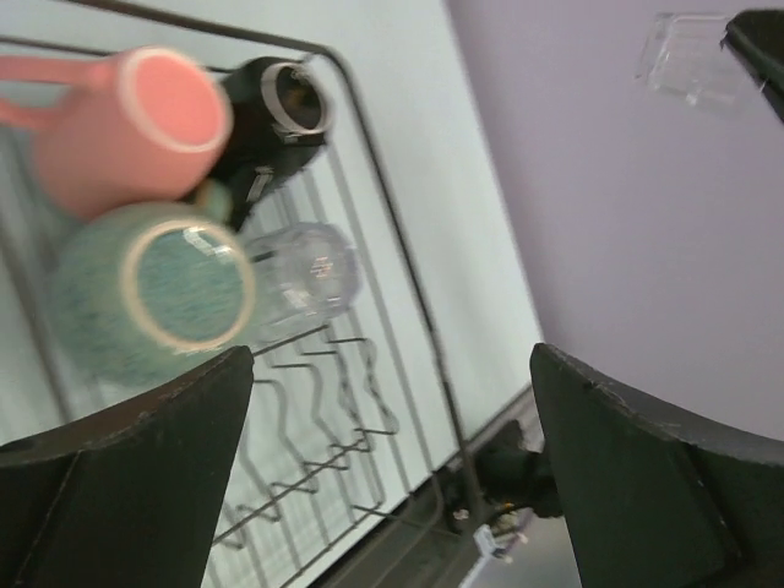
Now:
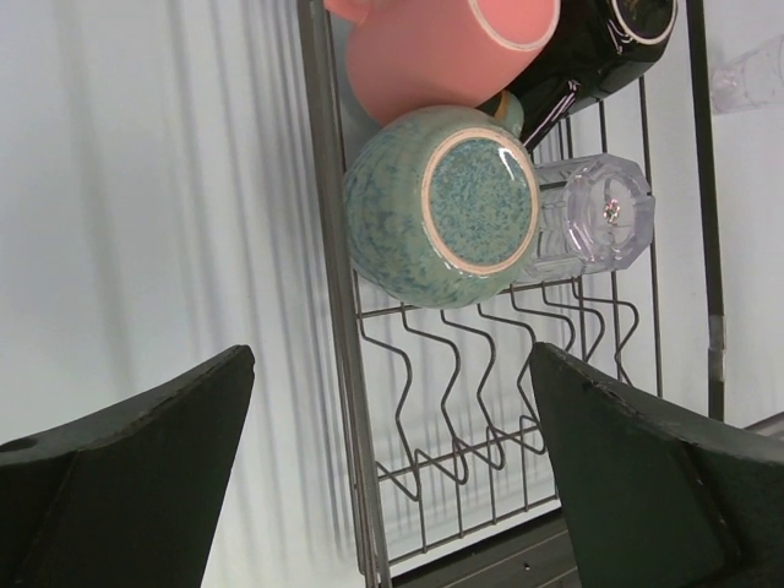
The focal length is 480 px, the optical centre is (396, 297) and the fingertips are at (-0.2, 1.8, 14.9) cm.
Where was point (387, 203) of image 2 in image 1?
[92, 305]
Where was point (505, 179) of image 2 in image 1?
[212, 260]
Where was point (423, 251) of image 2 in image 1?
[140, 342]
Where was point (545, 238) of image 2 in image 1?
[275, 300]
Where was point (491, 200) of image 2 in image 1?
[202, 281]
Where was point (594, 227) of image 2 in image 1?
[311, 284]
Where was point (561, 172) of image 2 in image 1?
[266, 244]
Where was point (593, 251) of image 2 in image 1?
[314, 304]
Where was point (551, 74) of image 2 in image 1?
[245, 161]
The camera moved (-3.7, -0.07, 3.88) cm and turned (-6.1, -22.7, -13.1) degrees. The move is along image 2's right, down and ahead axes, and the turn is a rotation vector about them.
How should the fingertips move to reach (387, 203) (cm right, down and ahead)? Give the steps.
Same point in image 1: (92, 305)
Lens distortion: small
Without the rotation = (92, 305) rotated by (6.1, 22.7, 13.1) degrees = (322, 216)
Disparity in x = 322 - 387 = -65 px
Pixels from centre = 322 - 396 = -74 px
Depth = (focal length × move right - pixels from centre × move ahead) / disparity = (480 × (-3.7) - (-74) × 3.88) / (-65) = (-1776 - (-287.12)) / (-65) = -1488.88 / (-65) = 22.9 cm
Right of the camera = (x - centre x) × depth / focal length = (387 - 396) × 22.9 / 480 = -0.4 cm
Down from the camera = (y - centre y) × depth / focal length = (203 - 297) × 22.9 / 480 = -4.5 cm
Offset = (right, down, depth) - fingertips = (-0.4, -4.5, 22.9) - (-0.2, 1.8, 14.9) = (-0.2, -6.3, 8.0) cm
Between the fingers? no
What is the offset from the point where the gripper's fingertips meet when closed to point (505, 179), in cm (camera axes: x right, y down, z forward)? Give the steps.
Same point in image 1: (212, 260)
Lens distortion: small
Without the rotation = (212, 260) rotated by (6.1, 22.7, 13.1) degrees = (426, 194)
Disparity in x = 426 - 505 = -79 px
Pixels from centre = 426 - 396 = 30 px
Depth = (focal length × move right - pixels from centre × move ahead) / disparity = (480 × (-3.7) - 30 × 3.88) / (-79) = (-1776 - 116.4) / (-79) = -1892.4 / (-79) = 24.0 cm
Right of the camera = (x - centre x) × depth / focal length = (505 - 396) × 24.0 / 480 = 5.5 cm
Down from the camera = (y - centre y) × depth / focal length = (179 - 297) × 24.0 / 480 = -5.9 cm
Offset = (right, down, depth) - fingertips = (5.5, -5.9, 24.0) - (-0.2, 1.8, 14.9) = (5.7, -7.7, 9.1) cm
Between the fingers? no
